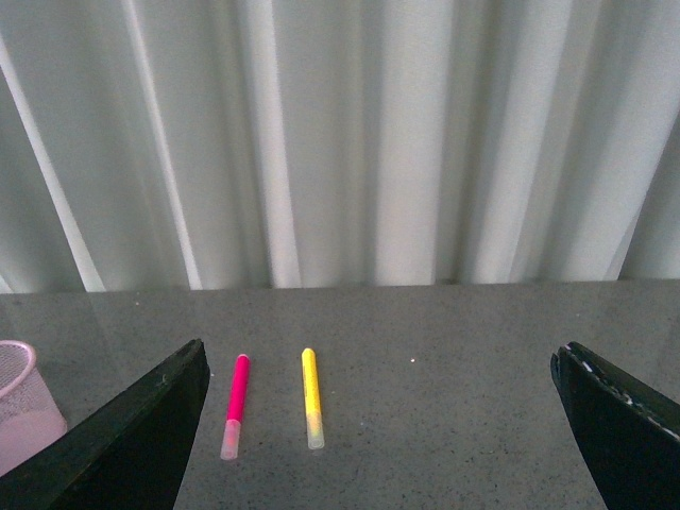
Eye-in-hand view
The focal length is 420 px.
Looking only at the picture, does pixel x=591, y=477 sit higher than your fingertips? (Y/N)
N
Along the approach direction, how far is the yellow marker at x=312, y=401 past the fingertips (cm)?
23.9 cm
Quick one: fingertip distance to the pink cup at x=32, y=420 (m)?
0.425 m
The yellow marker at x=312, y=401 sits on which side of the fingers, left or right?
left
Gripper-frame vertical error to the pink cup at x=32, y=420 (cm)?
down by 25.0 cm
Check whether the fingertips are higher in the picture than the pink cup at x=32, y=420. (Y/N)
Y
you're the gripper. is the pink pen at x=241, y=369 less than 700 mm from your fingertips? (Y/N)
Y
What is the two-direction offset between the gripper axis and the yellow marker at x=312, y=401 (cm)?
left by 3.8 cm / down by 28.6 cm
